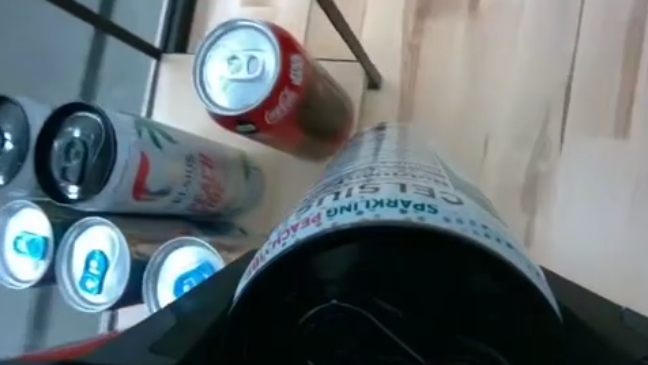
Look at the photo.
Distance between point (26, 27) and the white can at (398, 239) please Close to 216.9 centimetres.
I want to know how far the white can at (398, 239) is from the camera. Roughly 7.1 centimetres from the viewpoint.
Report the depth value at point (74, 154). 23.0 centimetres or so.
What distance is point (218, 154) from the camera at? Roughly 30.5 centimetres from the viewpoint.
